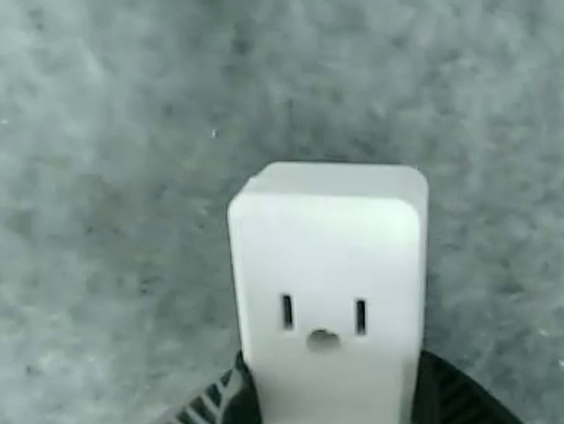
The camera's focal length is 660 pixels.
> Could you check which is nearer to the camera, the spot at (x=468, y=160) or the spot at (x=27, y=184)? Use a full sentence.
Of the spot at (x=468, y=160) and the spot at (x=27, y=184), the shallower in depth is the spot at (x=468, y=160).
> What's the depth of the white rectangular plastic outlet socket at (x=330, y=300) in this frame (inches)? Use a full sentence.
Looking through the camera, the white rectangular plastic outlet socket at (x=330, y=300) is about 3.9 inches away.
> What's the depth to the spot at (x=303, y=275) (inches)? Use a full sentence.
The spot at (x=303, y=275) appears at a camera distance of 3.9 inches.
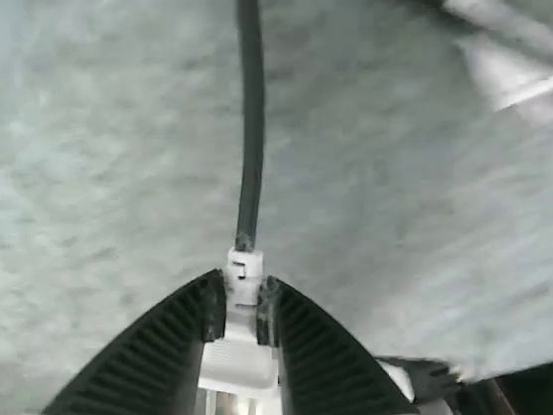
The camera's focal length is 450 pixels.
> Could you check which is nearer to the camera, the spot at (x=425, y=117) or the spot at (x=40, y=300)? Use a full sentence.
Of the spot at (x=425, y=117) and the spot at (x=40, y=300), the shallower in depth is the spot at (x=425, y=117).
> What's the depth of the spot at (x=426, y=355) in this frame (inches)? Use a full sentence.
Looking through the camera, the spot at (x=426, y=355) is about 10.2 inches away.
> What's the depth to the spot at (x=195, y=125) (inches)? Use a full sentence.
The spot at (x=195, y=125) appears at a camera distance of 6.1 inches.
